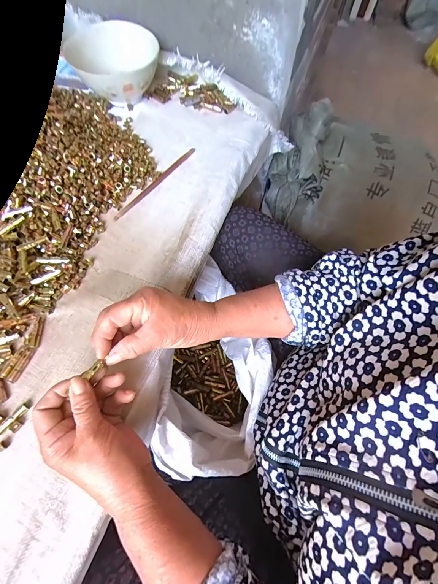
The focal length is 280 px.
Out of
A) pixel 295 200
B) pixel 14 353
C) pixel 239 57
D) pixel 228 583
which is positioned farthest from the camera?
pixel 295 200

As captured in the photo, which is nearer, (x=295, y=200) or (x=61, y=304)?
(x=61, y=304)

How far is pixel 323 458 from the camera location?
21.9 cm

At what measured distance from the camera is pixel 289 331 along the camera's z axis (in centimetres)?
32.0

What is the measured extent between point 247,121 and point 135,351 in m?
0.43

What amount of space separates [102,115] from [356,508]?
0.63 meters

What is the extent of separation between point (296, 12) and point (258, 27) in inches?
2.51

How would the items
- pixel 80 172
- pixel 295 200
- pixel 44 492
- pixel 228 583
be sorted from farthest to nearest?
pixel 295 200
pixel 80 172
pixel 44 492
pixel 228 583

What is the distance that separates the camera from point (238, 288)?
455 mm

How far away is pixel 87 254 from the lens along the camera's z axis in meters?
0.40

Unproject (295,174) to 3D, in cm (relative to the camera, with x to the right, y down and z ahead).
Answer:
(19.4, -29.6, 70.2)

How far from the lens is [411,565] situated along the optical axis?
15.3cm

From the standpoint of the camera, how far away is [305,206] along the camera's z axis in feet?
2.33

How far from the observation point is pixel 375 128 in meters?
0.85

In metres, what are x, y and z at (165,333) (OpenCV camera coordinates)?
(-0.052, 0.040, 0.270)

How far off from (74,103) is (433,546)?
2.291 feet

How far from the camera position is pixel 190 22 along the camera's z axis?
462mm

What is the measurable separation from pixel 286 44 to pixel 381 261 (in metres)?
0.41

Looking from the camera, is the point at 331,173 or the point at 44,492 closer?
the point at 44,492

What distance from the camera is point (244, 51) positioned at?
47.3cm

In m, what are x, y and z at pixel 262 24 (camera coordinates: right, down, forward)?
(0.068, -0.413, 0.431)

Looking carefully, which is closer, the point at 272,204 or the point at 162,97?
the point at 162,97
